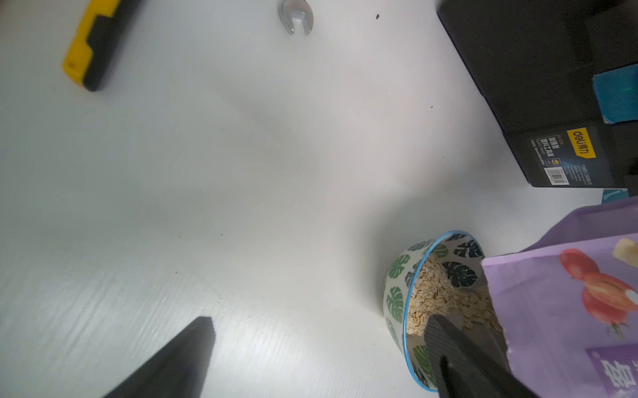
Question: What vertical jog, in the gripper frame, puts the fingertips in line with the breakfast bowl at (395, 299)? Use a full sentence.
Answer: The gripper's vertical error to the breakfast bowl at (395, 299), expressed in its own frame, is 0.060 meters down.

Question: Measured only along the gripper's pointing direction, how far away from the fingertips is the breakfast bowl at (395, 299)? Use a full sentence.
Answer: To be level with the breakfast bowl at (395, 299), the gripper must still advance 0.062 meters.

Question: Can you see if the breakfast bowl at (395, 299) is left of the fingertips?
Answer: No

